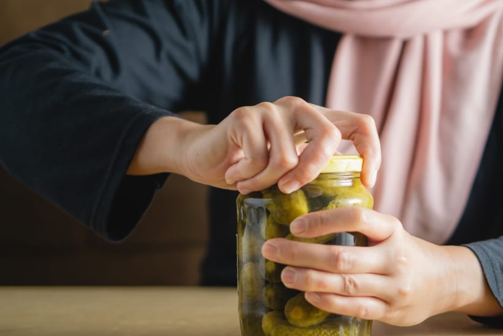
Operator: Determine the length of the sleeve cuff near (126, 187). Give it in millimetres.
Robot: 121 mm
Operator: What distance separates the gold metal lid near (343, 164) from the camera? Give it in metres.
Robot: 0.742 m
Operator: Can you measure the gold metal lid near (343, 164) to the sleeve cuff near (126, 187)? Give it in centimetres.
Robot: 25.0 cm
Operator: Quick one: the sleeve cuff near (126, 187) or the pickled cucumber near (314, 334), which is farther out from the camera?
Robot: The sleeve cuff
